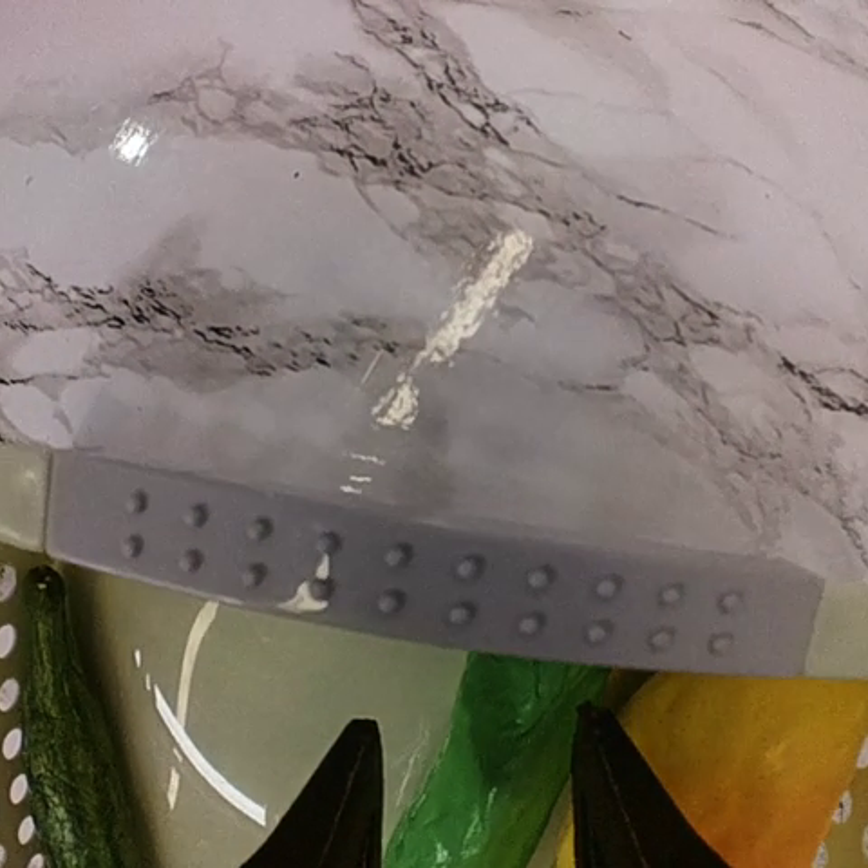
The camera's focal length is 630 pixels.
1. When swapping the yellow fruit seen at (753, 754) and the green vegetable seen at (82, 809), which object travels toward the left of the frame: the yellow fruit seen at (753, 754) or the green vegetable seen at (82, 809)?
The yellow fruit.
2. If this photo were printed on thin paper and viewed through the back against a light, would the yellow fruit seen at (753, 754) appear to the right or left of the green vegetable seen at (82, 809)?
Left.
